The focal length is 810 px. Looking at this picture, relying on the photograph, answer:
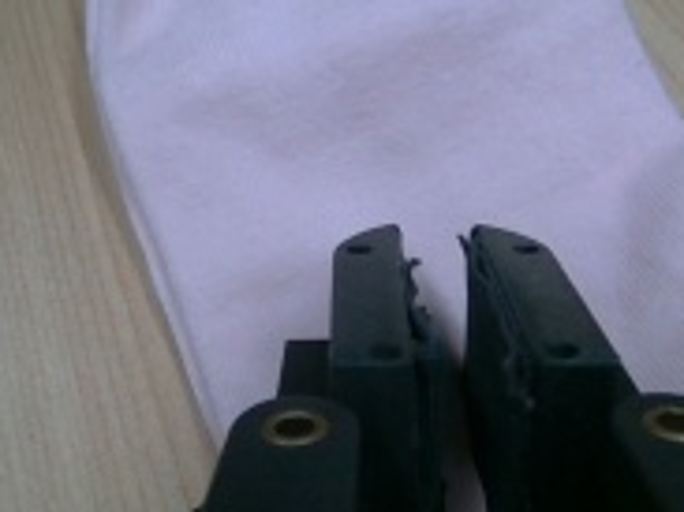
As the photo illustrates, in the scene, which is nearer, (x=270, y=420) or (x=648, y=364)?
(x=270, y=420)

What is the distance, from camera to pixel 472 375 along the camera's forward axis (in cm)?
9.0

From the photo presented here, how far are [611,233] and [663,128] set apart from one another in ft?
0.062

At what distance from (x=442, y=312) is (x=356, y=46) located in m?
0.044

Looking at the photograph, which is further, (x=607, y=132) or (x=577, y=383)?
(x=607, y=132)

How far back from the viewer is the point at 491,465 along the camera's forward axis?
8.1cm

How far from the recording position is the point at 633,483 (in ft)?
0.203

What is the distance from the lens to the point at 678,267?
4.00 inches

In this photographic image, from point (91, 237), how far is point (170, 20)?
0.120 ft

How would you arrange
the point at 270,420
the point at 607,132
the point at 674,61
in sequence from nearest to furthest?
the point at 270,420 → the point at 607,132 → the point at 674,61

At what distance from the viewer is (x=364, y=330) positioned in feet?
0.249

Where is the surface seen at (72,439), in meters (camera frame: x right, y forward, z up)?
(-0.035, 0.107, -0.024)

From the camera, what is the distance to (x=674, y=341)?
98 millimetres

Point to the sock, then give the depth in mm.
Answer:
(398, 72), 119 mm

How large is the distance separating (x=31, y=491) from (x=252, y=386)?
32mm

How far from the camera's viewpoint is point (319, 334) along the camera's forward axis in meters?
0.100

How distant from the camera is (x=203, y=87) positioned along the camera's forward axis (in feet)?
0.387

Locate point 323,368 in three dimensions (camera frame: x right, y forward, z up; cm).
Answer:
(-0.2, 8.5, -1.2)
